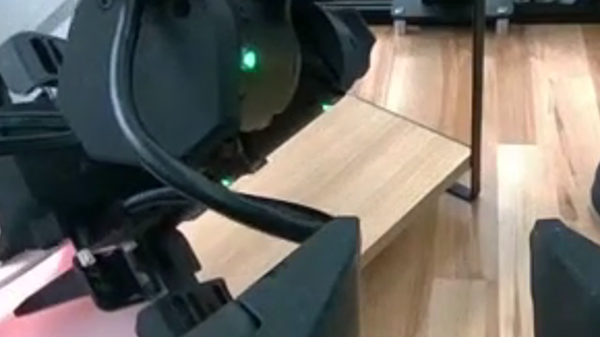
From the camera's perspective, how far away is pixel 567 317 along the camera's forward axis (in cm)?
8.3

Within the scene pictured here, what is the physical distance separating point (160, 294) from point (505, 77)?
0.416 m

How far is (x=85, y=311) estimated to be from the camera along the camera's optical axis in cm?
42.4

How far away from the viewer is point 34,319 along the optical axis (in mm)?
432

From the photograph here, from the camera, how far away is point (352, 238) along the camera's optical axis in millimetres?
96

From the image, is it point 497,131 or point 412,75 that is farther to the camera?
point 412,75

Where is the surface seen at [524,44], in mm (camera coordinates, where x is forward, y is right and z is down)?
(668, 234, -129)

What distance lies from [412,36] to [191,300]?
0.459 metres

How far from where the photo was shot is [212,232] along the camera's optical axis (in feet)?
1.523

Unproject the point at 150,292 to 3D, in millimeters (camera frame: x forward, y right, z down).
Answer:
(349, -72, 61)

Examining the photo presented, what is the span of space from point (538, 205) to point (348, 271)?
17.22 inches

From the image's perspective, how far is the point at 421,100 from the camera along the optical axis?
618 millimetres

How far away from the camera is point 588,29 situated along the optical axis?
672mm

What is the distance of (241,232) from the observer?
0.460 metres

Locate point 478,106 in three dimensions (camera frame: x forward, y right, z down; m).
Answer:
(0.524, 0.144, -0.050)

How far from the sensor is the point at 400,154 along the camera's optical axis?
0.491 metres

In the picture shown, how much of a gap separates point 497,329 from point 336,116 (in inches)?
8.44

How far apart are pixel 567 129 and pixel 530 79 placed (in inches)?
3.31

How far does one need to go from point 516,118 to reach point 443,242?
0.541 ft
